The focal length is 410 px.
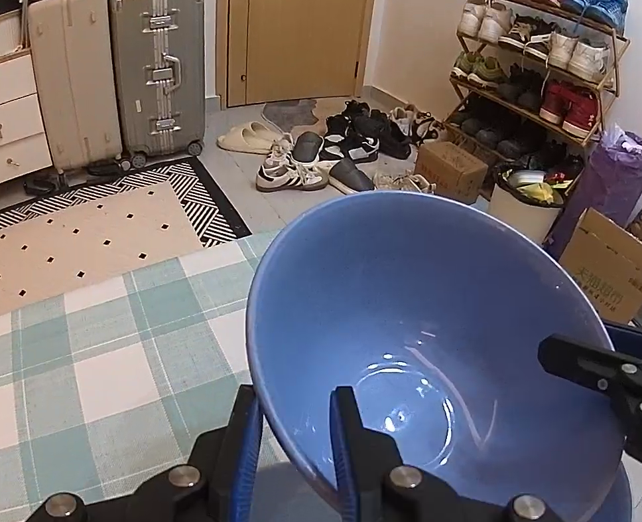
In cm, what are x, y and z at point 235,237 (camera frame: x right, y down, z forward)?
(-32.8, -9.3, 155.4)

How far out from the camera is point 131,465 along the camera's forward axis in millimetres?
345

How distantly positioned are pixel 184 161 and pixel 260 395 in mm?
2004

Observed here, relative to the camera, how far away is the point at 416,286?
22.8 cm

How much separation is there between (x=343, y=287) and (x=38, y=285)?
1.481 metres

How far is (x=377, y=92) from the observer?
2.871 metres

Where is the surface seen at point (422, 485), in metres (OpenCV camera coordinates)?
(0.022, 0.047, 0.076)

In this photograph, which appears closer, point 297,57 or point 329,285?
point 329,285

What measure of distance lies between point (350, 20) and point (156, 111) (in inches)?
65.26

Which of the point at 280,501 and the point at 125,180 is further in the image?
the point at 125,180

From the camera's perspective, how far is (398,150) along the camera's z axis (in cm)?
213.3

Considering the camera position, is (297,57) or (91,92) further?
(297,57)

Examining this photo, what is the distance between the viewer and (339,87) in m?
2.905

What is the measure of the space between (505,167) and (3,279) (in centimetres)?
201.3

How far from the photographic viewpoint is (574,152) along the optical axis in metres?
1.637

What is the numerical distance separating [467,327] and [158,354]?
367 millimetres

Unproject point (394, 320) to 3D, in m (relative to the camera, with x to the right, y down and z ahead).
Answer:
(0.041, 0.032, 0.224)

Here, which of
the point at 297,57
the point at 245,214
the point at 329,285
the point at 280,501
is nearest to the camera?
the point at 329,285

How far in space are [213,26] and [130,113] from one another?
0.910 m

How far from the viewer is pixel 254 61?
2442 millimetres

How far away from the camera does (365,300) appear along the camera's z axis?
21.5 centimetres

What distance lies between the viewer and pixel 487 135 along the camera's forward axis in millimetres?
1868

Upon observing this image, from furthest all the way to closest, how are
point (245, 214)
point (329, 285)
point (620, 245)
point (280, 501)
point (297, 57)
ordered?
1. point (297, 57)
2. point (245, 214)
3. point (620, 245)
4. point (280, 501)
5. point (329, 285)
